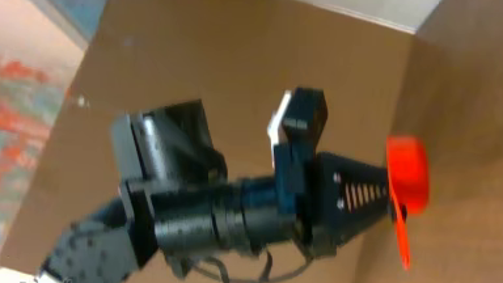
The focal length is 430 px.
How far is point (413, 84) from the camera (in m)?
0.940
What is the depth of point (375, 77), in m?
1.061
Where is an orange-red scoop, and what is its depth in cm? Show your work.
Location: (408, 163)
Opposite edges: (393, 202), (426, 202)
Span in pixels = 426 - 393 = 33 px
True span ~ 2.2 cm
Distance = focal length * true span / span in pixels = 430 * 2.2 / 33 = 28.7 cm
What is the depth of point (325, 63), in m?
1.059
